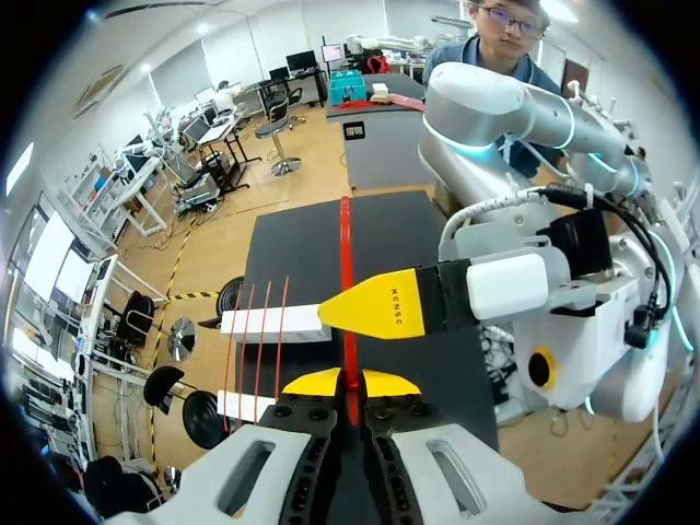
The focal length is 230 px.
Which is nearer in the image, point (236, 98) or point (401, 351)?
point (401, 351)

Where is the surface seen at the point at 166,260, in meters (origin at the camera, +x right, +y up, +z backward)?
(-2.076, 0.107, -1.932)

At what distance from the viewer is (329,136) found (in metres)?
2.743

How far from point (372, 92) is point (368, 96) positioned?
16.9cm

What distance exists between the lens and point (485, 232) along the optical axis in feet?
0.307

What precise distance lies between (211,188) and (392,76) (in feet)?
8.311

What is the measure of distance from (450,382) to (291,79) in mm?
4370

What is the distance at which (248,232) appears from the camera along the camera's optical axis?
1.957 meters

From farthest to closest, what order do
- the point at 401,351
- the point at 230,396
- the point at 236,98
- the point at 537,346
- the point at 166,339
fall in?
the point at 236,98 → the point at 166,339 → the point at 401,351 → the point at 230,396 → the point at 537,346

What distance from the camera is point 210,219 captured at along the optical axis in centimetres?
215.2

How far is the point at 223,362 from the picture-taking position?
1.349 m

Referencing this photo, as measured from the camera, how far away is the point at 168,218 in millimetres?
2343

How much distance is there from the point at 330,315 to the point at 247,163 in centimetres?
329.4

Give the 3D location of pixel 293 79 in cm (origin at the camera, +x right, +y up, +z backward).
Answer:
(-102.9, 320.6, -279.0)

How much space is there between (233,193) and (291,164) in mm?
761

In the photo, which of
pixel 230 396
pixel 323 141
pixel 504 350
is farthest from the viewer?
pixel 323 141

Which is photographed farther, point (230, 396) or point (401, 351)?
point (401, 351)

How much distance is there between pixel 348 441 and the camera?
0.447 m

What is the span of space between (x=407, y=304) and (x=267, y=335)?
516mm

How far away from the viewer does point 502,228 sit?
0.093 m

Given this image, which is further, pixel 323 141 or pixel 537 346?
pixel 323 141

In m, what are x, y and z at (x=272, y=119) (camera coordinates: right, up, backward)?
(-0.766, 1.406, -1.727)

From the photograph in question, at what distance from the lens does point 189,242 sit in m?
2.018
